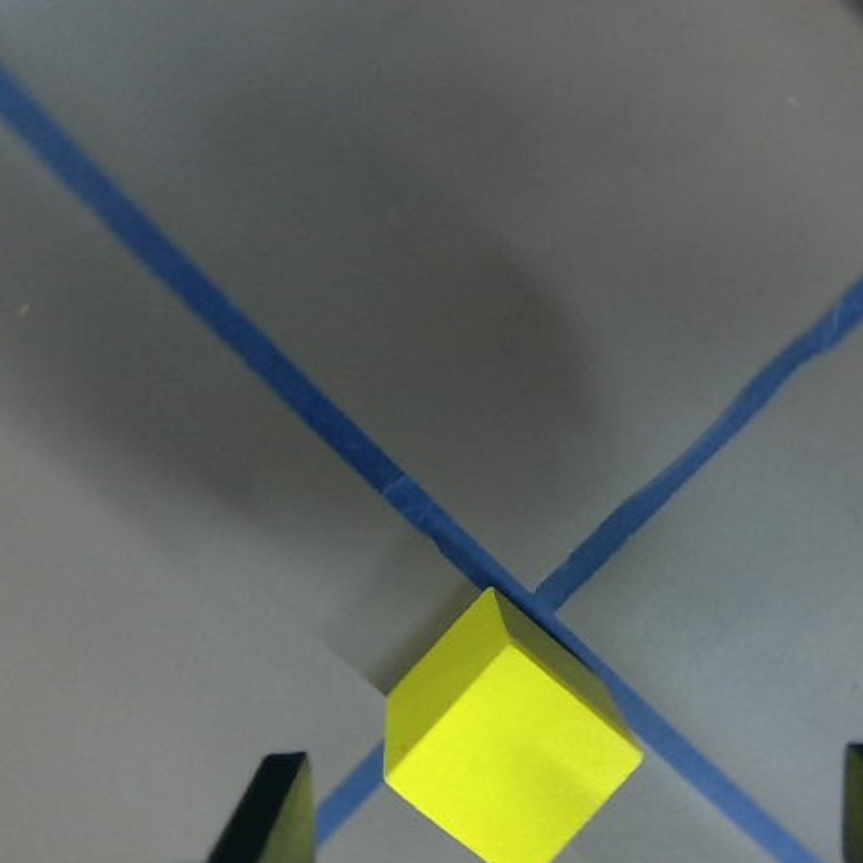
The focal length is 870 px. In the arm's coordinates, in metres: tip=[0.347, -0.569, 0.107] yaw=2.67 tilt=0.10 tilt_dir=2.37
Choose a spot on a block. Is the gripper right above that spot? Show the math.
Block: pixel (508, 741)
Going straight down, the gripper lands at: (527, 640)
Offset right in the picture ≈ -0.006 m
Offset up in the picture ≈ -0.023 m
Picture right, in the arm's axes = (cos(yaw), sin(yaw)) = (cos(2.67), sin(2.67)) = (-0.891, 0.454)
Picture up, in the arm's axes = (-sin(yaw), cos(yaw)) = (-0.454, -0.891)
Move = offset right · picture right + offset up · picture up = -0.006 · (-0.891, 0.454) + (-0.023) · (-0.454, -0.891) = (0.016, 0.018) m
Target = tip + move = (0.347, -0.569) + (0.016, 0.018) = (0.363, -0.551) m
Distance to move = √(0.016² + 0.018²) = 0.024 m
Lined up (within 0.02 m)? 0.024 ≥ 0.02, so no
